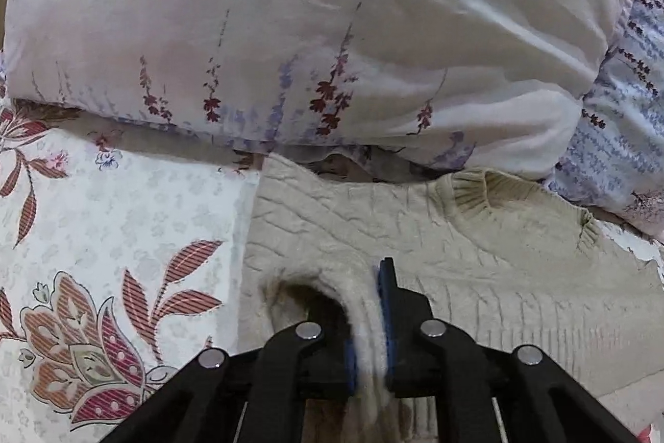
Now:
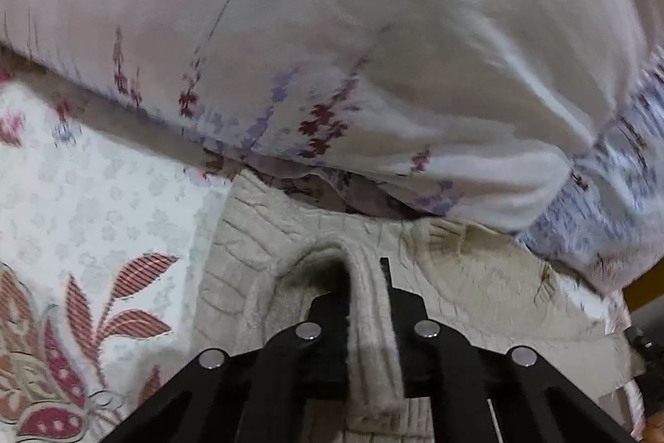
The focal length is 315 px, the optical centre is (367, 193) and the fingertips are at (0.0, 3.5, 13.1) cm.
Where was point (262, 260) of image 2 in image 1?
[297, 224]
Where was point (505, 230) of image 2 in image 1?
[529, 175]
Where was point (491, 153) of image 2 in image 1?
[490, 99]
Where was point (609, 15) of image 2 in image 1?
out of view
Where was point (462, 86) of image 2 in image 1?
[440, 41]
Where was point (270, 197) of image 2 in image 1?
[299, 171]
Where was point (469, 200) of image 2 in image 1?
[483, 148]
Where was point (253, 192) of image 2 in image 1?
[282, 169]
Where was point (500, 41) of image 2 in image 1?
out of view
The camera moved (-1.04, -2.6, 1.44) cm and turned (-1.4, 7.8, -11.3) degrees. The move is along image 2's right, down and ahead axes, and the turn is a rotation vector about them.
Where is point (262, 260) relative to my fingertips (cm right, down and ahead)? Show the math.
Same point in image 1: (297, 224)
Lens distortion: small
Without the rotation = (297, 224) rotated by (1.4, -7.8, 11.3) degrees = (246, 198)
Disparity in y = 198 - 260 = -62 px
Pixels from centre = 198 - 193 = 5 px
Depth = (focal length * move down - pixels from centre * move ahead) / disparity = (315 * (-2.6) - 5 * 1.44) / (-62) = (-819 - 7.2) / (-62) = -826.2 / (-62) = 13.3 cm
Right of the camera ≈ -4.7 cm
Down from the camera ≈ 3.0 cm
Offset = (right, down, depth) - fingertips = (-4.7, 3.0, 13.3) - (0.0, 3.5, 13.1) = (-4.7, -0.5, 0.2) cm
Between the fingers? maybe
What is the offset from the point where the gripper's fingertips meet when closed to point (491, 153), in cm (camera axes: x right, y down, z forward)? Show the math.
Same point in image 1: (490, 99)
Lens distortion: too large to triangulate
Estimated depth ≈ 17.3 cm
Right of the camera ≈ 7.3 cm
Down from the camera ≈ -2.3 cm
Offset = (right, down, depth) - fingertips = (7.3, -2.3, 17.3) - (0.0, 3.5, 13.1) = (7.3, -5.8, 4.2) cm
Between the fingers? no
